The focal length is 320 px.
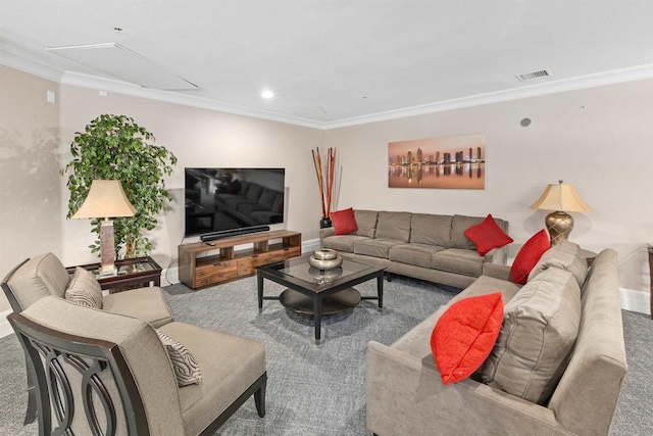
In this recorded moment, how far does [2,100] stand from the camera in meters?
2.80

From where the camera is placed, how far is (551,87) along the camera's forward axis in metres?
3.75

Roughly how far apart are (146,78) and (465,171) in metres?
4.12

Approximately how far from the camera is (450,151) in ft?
15.3

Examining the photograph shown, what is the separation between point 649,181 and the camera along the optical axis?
10.9ft

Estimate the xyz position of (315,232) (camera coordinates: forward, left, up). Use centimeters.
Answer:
(630, 21, -28)

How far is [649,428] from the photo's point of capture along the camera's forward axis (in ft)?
5.91

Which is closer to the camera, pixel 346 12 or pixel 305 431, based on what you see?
pixel 305 431

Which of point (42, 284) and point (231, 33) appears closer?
point (42, 284)

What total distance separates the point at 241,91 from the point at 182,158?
47.2 inches

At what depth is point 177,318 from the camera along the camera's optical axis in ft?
10.6

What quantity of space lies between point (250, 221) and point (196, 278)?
128 centimetres

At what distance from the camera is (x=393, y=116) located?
5.24m

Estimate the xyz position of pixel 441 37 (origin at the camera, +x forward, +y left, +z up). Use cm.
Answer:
(255, -90, 142)

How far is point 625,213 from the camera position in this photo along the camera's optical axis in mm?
3447

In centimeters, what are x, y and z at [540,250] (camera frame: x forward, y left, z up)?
(269, -178, -27)

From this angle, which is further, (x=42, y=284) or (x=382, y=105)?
(x=382, y=105)

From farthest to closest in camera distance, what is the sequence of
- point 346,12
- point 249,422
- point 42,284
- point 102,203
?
1. point 102,203
2. point 346,12
3. point 249,422
4. point 42,284

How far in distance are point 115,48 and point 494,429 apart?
11.7 ft

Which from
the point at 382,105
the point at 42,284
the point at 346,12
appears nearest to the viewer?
the point at 42,284

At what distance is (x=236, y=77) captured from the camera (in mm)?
3469

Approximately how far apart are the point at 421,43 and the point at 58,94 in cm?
358

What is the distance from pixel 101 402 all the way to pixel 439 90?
14.0 ft
